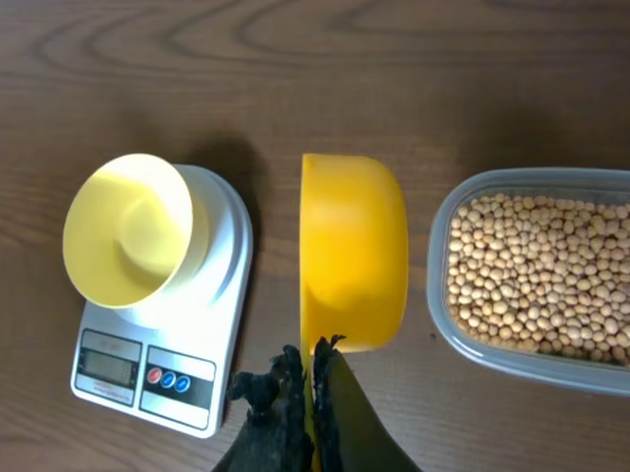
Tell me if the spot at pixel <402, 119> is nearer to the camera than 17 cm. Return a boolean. false
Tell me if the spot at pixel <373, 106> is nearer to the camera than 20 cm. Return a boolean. false
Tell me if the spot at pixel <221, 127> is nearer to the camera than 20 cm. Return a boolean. false
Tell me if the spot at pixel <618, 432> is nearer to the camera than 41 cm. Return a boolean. true
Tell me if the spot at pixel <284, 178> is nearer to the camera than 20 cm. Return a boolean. false
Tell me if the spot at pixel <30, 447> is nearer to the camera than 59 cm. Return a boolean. true
